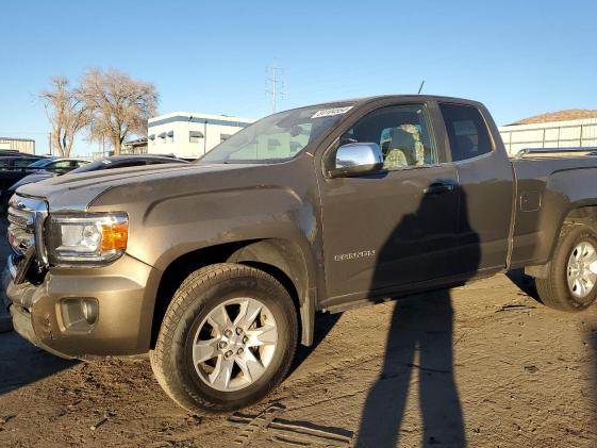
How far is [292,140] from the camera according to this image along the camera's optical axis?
3.84 metres

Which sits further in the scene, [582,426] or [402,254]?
[402,254]

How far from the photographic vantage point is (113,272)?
275cm

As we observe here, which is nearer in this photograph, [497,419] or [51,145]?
[497,419]

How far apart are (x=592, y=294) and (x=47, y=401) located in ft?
15.8

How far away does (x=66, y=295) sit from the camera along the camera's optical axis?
9.04 ft

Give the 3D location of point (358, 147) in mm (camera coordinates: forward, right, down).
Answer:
(3338, 388, -498)

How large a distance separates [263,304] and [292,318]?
235 mm

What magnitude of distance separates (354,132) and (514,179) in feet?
5.18

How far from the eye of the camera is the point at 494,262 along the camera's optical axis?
433 centimetres

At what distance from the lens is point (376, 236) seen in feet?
11.8

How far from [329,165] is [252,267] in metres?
0.86

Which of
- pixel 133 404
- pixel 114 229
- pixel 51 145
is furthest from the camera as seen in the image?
pixel 51 145

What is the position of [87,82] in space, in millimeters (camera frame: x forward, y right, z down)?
(53564, -21716, -14594)

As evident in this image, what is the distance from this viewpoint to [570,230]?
4.81 m

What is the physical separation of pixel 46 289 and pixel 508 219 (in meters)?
3.52

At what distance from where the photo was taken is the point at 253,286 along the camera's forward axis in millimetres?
3080

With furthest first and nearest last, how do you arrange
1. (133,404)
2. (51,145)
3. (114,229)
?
(51,145) → (133,404) → (114,229)

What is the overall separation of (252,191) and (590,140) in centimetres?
3120

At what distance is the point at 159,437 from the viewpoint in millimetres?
2845

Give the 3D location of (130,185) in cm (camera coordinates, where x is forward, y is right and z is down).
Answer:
(287, -93, -21)

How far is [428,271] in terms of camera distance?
3904 mm

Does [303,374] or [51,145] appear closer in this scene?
[303,374]
